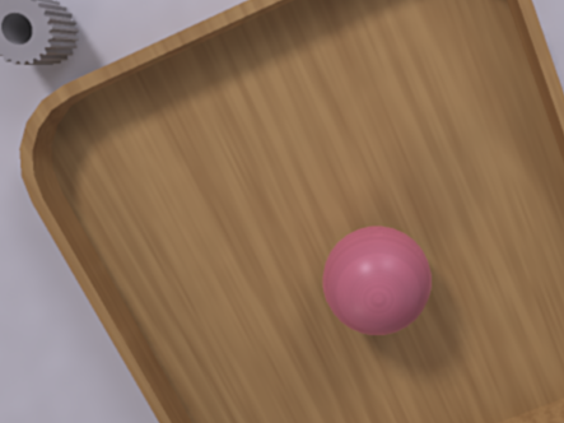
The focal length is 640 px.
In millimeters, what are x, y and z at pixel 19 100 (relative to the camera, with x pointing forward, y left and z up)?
(275, 104, 44)

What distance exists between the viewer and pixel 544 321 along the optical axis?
0.873ft

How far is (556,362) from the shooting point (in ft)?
0.885

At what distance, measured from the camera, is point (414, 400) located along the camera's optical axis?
282 mm

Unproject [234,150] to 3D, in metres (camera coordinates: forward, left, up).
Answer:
(0.266, 0.018, 0.024)

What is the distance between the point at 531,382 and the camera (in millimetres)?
273

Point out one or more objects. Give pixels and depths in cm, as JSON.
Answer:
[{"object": "gear", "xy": [18, 29], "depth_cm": 25.7}, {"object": "ball", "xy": [377, 280], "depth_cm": 22.7}, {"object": "tray", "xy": [313, 152], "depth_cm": 26.2}]

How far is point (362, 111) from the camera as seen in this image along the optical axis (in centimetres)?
25.6

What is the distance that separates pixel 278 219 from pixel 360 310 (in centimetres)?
5.9

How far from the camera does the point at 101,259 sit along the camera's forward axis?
0.929 ft

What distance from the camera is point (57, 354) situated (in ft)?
0.982

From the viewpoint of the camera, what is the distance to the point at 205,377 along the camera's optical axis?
0.291m

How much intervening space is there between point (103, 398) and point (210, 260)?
0.279ft
